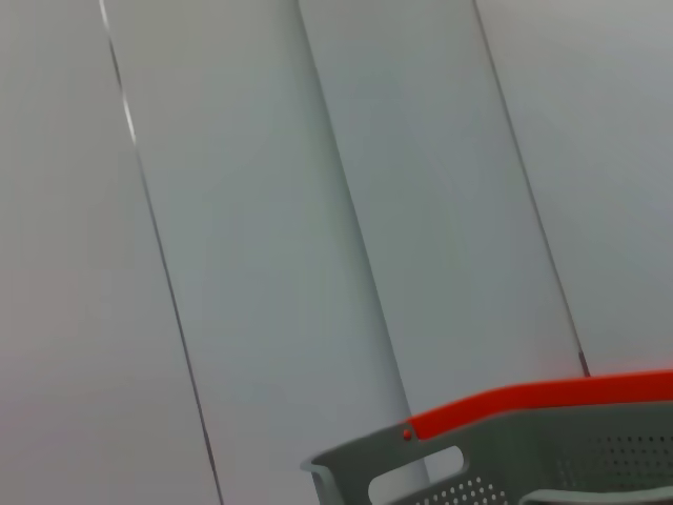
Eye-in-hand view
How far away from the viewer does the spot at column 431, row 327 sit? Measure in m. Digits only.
0.806
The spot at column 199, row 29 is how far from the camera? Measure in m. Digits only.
0.932
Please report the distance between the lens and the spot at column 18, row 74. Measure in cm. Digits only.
84.8
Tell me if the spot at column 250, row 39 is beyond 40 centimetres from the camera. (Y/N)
Y
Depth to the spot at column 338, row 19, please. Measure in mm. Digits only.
843
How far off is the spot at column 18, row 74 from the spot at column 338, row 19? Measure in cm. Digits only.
42.8
